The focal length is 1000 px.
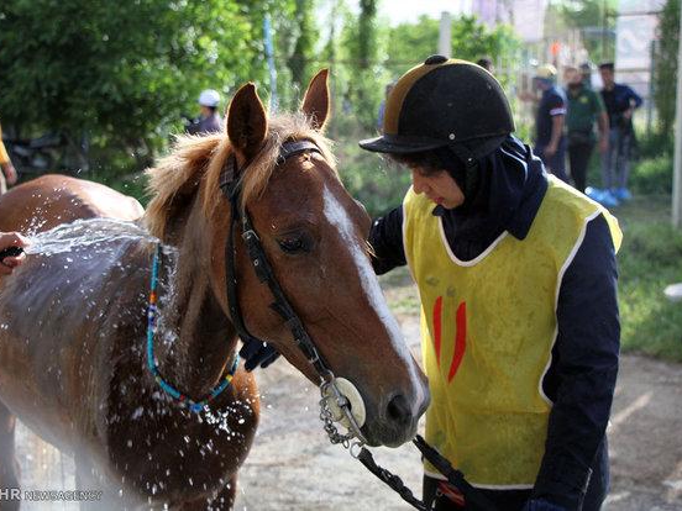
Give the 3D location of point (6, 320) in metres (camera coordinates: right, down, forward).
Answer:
(-1.31, 0.25, 3.92)

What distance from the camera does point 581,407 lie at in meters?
2.26

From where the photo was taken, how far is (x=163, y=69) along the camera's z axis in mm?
12175

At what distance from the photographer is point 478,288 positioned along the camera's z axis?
2.50 meters

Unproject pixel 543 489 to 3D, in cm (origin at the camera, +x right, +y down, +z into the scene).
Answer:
(46, 53, 227)

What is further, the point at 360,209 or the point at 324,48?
the point at 324,48

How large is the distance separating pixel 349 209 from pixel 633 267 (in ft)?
23.7

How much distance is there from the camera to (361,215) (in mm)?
2590

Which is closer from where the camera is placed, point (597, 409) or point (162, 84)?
point (597, 409)

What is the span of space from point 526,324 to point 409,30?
30.6 m

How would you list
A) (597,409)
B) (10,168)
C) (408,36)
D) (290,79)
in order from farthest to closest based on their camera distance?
1. (408,36)
2. (290,79)
3. (10,168)
4. (597,409)

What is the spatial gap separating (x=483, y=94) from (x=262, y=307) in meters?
0.79

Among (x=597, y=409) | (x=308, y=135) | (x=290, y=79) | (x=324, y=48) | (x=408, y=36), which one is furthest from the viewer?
(x=408, y=36)

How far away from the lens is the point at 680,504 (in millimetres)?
4656

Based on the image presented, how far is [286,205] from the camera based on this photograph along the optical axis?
8.42ft

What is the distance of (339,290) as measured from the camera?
95.6 inches

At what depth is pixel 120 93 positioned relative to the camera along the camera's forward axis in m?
12.2

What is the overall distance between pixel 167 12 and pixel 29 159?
3.29 m

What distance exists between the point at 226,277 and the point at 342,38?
20.0 meters

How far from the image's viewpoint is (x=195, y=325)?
2.95 metres

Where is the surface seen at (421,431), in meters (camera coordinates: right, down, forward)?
(0.47, 1.01, 5.73)

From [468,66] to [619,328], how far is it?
0.72 metres
